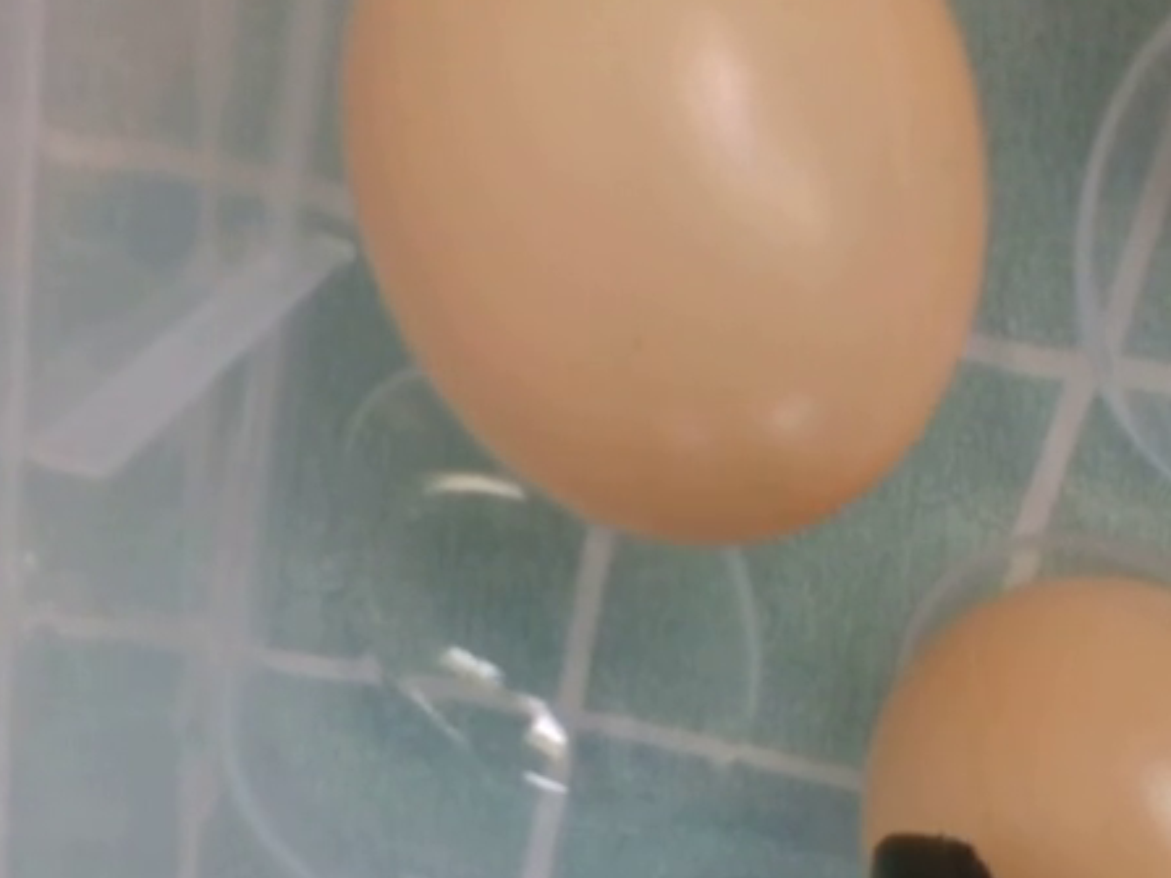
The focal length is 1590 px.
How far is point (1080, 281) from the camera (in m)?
0.14
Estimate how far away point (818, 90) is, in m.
0.10
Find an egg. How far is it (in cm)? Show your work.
Pixel: (671, 213)
Endpoints: (370, 260), (983, 260)
Size in the image = 983 - 370 = 613 px
Physical size ~ 4.1 cm
Depth = focal length * physical size / size in the image = 1590 * 4.1 / 613 = 10.6 cm
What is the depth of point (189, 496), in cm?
15.1
